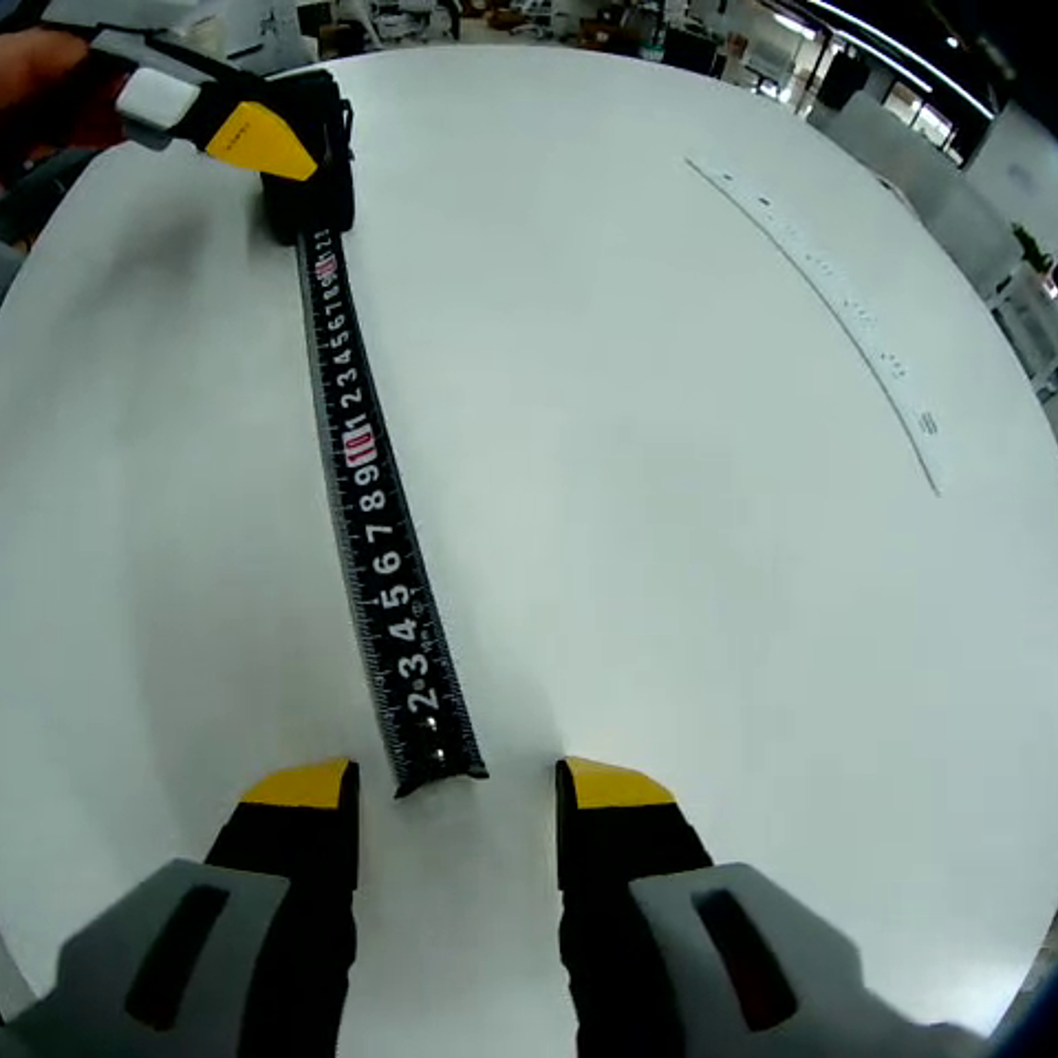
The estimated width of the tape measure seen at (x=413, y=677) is 0.9 inches.
